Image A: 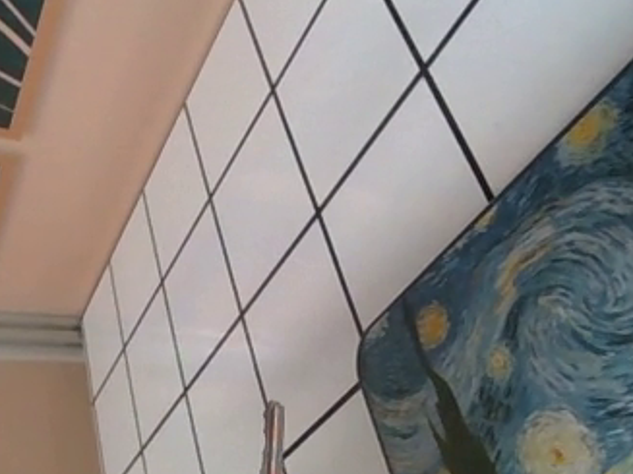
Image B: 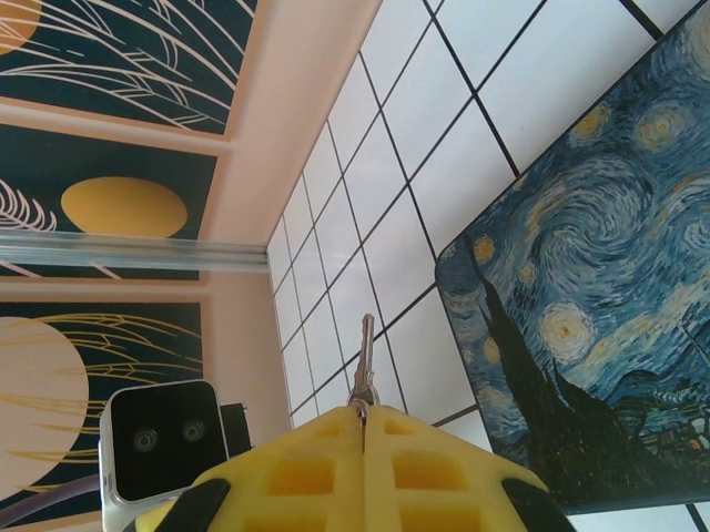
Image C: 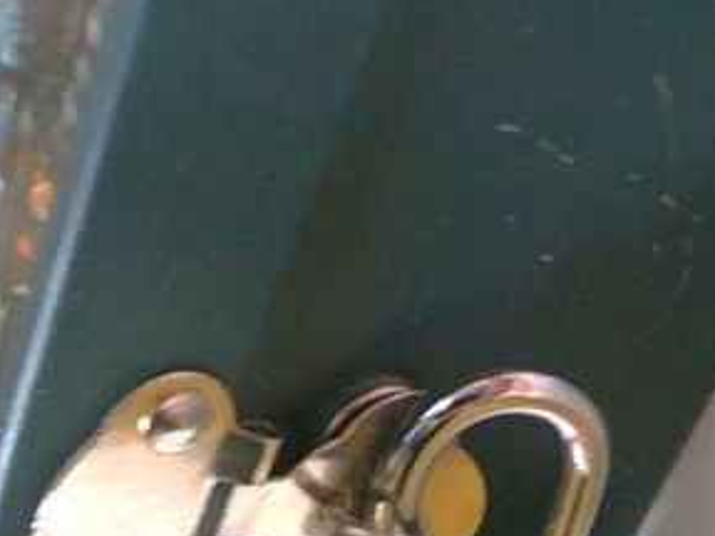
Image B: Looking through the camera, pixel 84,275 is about 71.4 cm away.
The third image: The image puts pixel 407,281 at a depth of 7.6 cm.
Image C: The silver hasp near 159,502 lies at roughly 7.2 cm from the camera.
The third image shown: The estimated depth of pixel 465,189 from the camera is 7.6 cm.
